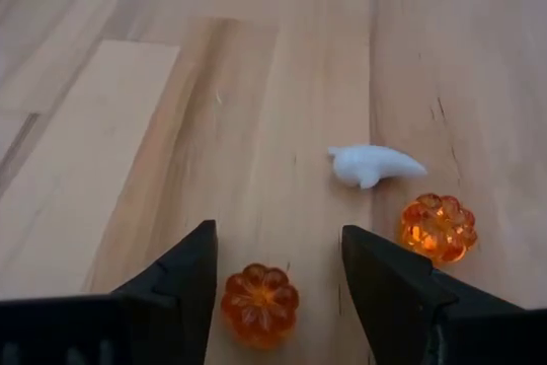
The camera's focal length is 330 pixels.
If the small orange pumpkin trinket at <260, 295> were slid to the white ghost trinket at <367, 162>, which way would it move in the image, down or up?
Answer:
Up
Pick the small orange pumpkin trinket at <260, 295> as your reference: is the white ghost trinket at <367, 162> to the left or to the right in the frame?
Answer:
Right
